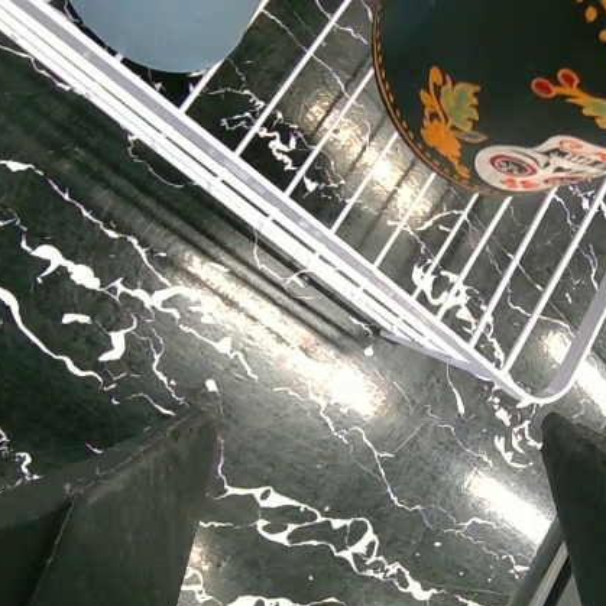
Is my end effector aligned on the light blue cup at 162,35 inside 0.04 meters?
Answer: No.
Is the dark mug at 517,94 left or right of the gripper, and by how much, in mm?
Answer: 35 millimeters right.
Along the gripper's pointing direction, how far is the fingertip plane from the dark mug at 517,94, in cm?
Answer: Approximately 6.3 centimeters.
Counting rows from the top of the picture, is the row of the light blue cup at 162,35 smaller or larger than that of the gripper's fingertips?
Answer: Smaller.
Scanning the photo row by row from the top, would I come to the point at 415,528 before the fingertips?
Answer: No.
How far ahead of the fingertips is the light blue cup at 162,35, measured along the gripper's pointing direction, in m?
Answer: Approximately 0.154 meters.
